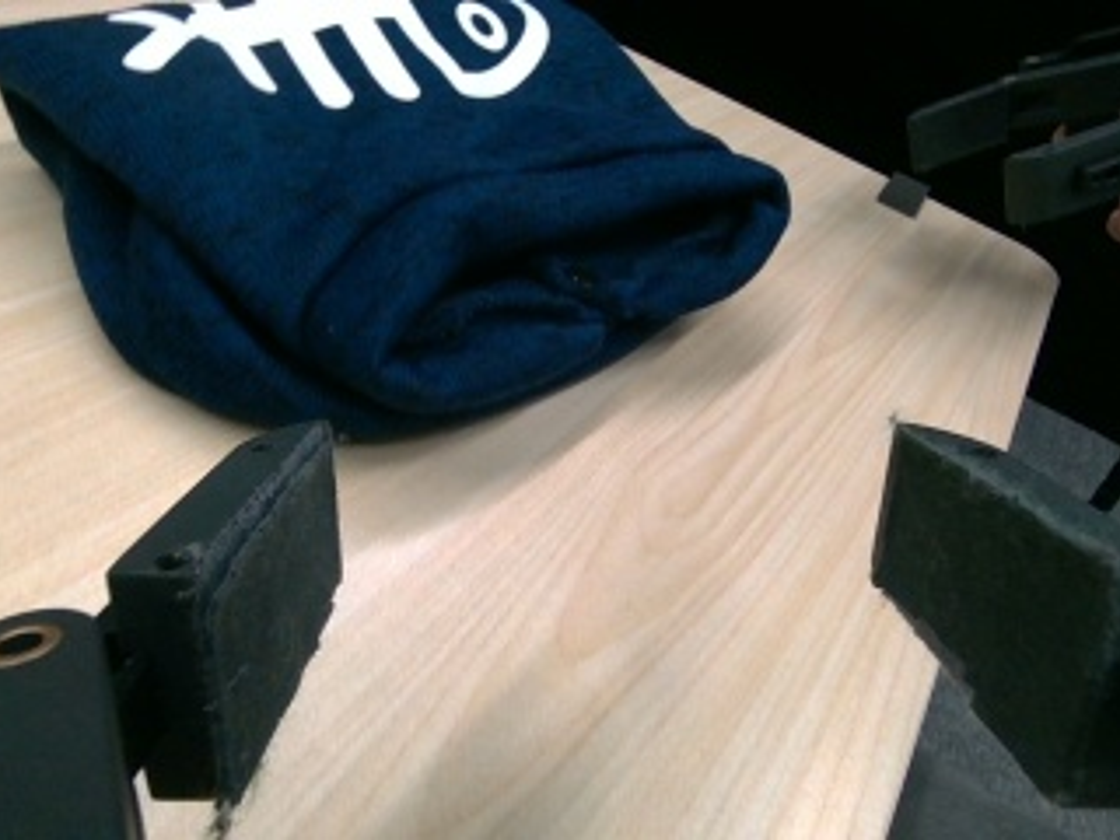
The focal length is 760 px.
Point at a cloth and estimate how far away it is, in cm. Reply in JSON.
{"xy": [400, 201], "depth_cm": 18.5}
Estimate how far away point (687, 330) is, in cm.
25.3
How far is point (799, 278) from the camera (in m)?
0.30
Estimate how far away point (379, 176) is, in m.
0.19
